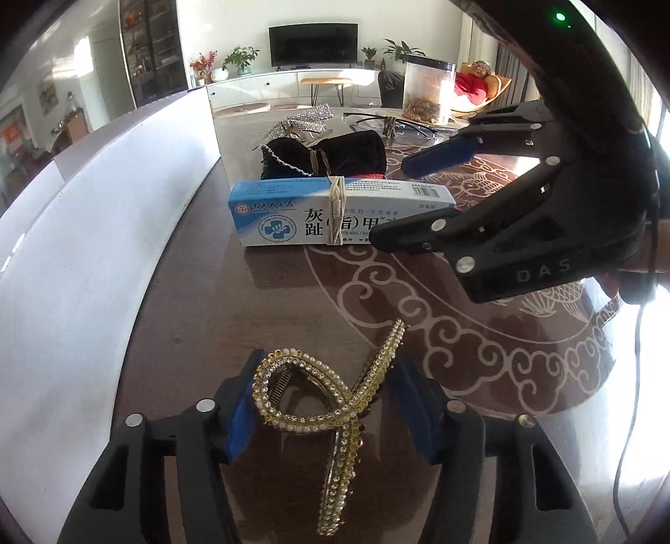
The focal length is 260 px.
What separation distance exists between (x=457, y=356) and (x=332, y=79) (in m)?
2.711

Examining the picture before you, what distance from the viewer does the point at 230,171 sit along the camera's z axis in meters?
0.243

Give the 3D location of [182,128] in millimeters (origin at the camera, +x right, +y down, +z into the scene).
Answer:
(-133, -146, 172)

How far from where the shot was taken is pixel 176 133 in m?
0.164

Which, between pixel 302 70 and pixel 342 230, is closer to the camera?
pixel 342 230

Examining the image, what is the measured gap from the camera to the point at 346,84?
196.1 cm

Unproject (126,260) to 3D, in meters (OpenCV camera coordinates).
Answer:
(-0.128, -0.018, 0.125)

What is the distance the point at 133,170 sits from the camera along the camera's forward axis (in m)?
0.120

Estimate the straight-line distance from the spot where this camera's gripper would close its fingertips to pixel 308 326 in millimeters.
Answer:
19

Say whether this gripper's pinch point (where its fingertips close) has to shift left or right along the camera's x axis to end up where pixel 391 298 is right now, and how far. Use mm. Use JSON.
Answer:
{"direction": "right", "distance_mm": 36}

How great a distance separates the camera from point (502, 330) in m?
0.131

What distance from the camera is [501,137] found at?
0.090 meters

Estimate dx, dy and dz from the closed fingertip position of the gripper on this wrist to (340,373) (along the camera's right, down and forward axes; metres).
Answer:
(0.006, 0.006, -0.010)

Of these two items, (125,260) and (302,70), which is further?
(302,70)

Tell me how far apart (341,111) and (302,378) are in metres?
0.443

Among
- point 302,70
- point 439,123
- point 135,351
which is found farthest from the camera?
point 302,70

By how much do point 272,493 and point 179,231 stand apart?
0.655ft

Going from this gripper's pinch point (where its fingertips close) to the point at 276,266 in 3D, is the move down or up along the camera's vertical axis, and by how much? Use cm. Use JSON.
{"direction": "up", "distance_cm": 5.0}

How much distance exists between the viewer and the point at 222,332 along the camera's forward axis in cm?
13.3

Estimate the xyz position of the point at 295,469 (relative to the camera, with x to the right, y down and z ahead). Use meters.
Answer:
(-0.015, 0.079, 0.093)

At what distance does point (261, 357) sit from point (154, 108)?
230 millimetres

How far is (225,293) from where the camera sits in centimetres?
14.9

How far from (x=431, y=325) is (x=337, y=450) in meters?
0.084

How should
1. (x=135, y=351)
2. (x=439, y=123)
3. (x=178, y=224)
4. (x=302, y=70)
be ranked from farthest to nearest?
1. (x=302, y=70)
2. (x=439, y=123)
3. (x=178, y=224)
4. (x=135, y=351)

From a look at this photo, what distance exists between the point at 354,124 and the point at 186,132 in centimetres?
24.4

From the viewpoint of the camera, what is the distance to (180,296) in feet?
0.485

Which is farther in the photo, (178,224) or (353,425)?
(178,224)
